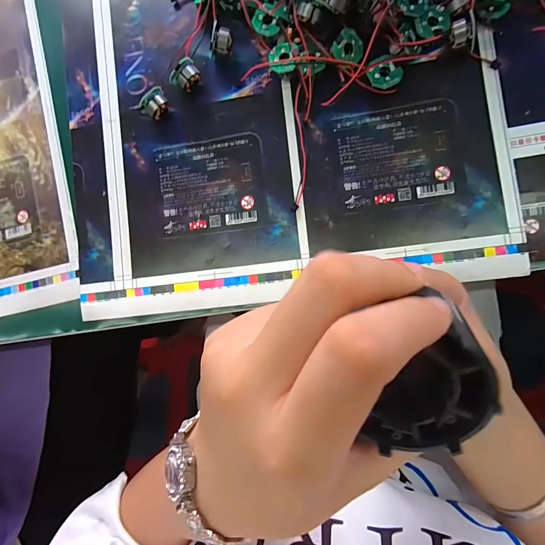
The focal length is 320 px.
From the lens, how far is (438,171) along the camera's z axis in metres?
0.206

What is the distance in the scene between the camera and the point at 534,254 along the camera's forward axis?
19.8 cm

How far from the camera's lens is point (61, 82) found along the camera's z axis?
0.248 metres

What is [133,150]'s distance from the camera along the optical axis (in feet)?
0.777

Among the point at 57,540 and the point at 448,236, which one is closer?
the point at 448,236

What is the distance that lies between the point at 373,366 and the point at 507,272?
0.588 ft

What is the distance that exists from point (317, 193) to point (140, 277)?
0.139 m

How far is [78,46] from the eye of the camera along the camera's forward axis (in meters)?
0.246

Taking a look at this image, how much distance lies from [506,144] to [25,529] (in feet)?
1.838

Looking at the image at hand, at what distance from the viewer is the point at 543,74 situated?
0.657 feet

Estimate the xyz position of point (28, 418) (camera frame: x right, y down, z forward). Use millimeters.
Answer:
(-281, 167, 370)

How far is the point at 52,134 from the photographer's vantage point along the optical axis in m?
0.247

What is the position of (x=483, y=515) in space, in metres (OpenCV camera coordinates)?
(0.143, 0.165, 0.219)

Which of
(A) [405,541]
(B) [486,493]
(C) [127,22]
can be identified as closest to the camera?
(A) [405,541]

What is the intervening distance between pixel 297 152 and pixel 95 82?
0.163 meters

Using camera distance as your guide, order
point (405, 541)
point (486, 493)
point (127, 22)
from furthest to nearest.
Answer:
point (127, 22) > point (486, 493) > point (405, 541)

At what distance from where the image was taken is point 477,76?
0.207 meters

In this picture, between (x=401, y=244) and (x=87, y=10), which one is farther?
(x=87, y=10)

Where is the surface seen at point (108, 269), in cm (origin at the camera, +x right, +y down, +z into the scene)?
(-11.9, -0.2, 23.4)

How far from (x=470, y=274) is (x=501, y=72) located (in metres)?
0.129

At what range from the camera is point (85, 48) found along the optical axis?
0.245 meters

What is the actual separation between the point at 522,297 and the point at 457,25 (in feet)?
1.842

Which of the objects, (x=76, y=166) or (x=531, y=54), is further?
(x=76, y=166)
